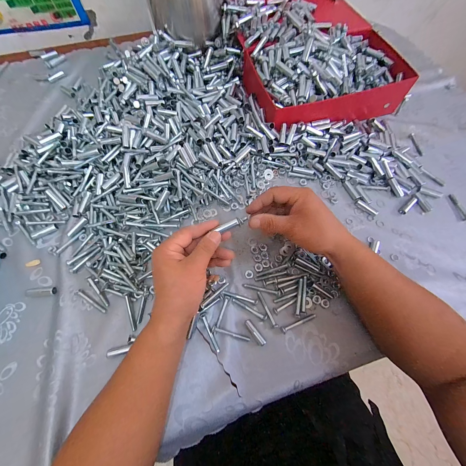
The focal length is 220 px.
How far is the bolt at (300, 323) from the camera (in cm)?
32.1
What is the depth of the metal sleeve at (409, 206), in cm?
39.7
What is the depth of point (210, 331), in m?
0.310
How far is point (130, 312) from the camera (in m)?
0.320
